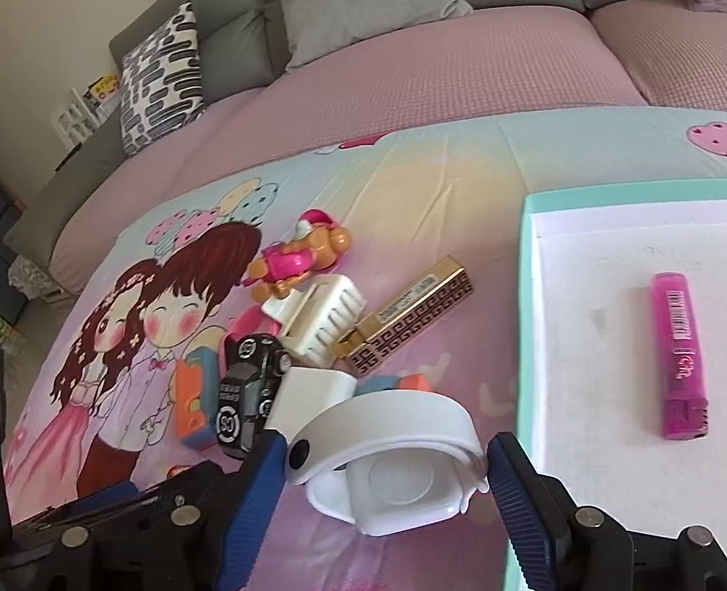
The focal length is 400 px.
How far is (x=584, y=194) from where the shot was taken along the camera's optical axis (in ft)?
0.61

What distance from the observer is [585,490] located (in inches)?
5.01

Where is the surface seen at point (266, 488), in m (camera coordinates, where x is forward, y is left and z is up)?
(0.093, 0.026, -0.049)

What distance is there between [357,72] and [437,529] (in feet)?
2.05

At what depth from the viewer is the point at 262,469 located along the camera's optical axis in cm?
9.3

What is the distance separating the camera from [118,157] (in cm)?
121.8

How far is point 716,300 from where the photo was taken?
141 mm

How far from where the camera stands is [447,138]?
32.9 cm

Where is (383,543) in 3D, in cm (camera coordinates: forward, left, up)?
(15.3, -0.8, -10.9)

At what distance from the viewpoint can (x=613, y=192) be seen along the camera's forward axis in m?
0.18

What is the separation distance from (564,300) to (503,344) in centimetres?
3.9

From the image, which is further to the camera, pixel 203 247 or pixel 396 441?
pixel 203 247

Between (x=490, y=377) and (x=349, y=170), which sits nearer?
(x=490, y=377)

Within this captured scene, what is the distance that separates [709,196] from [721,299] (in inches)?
2.38

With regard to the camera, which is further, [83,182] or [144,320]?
[83,182]

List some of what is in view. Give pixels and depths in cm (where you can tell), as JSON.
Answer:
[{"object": "white watch", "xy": [389, 458]}, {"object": "pink lighter", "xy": [679, 358], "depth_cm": 12.8}, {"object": "teal-rimmed box", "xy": [529, 276], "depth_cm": 17.3}]

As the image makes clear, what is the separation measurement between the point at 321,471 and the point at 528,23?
699 millimetres

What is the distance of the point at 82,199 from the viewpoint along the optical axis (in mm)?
1148
